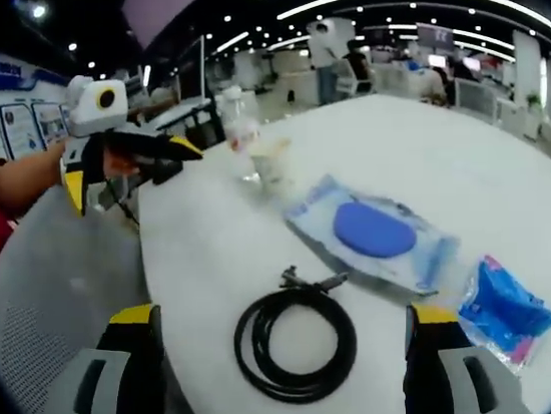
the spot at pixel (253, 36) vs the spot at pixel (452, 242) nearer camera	The spot at pixel (452, 242).
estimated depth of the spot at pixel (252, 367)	14.4 centimetres.
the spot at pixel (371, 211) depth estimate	25.2 centimetres.
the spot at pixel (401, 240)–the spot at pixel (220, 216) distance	26.0 centimetres.
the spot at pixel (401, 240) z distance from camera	20.3 centimetres.
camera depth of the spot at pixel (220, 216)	33.1 centimetres.
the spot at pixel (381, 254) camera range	19.6 centimetres.
